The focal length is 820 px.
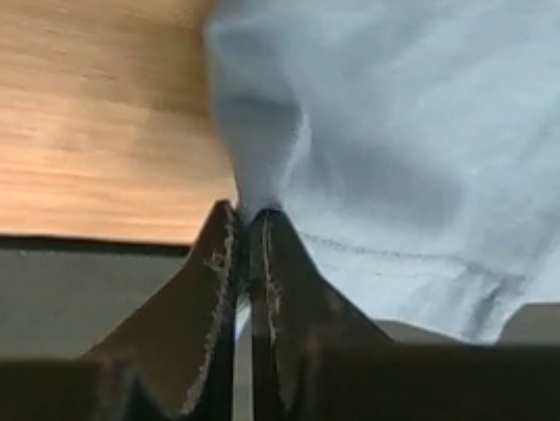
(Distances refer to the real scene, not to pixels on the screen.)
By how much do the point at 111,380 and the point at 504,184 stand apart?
202mm

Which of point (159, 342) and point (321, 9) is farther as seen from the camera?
point (321, 9)

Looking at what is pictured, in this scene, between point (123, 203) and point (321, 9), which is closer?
point (321, 9)

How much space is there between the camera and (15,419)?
3.3 centimetres

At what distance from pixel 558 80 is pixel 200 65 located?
0.092 m

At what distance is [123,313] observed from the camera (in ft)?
0.717

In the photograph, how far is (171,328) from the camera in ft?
0.297

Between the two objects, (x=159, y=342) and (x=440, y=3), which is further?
(x=440, y=3)

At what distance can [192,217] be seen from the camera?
19.8 cm

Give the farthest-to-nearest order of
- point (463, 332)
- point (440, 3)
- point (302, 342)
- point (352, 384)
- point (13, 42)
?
1. point (463, 332)
2. point (440, 3)
3. point (13, 42)
4. point (302, 342)
5. point (352, 384)

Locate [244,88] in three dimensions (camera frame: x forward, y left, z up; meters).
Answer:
(0.163, 0.007, 0.025)

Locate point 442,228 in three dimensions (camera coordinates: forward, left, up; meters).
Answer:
(0.225, -0.044, -0.004)

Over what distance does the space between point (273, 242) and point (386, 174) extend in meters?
0.083

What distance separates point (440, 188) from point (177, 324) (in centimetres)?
13.3

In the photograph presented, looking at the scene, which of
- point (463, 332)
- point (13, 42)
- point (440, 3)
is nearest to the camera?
point (13, 42)

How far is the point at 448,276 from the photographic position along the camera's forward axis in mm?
247

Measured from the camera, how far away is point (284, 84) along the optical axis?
0.165 meters

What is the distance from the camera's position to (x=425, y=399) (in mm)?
34

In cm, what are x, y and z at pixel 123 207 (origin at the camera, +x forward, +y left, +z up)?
(18.6, 3.5, 0.1)

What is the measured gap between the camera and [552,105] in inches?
8.05

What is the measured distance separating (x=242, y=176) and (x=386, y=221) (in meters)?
0.052

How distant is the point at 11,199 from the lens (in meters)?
0.171

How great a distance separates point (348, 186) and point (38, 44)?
3.35 inches
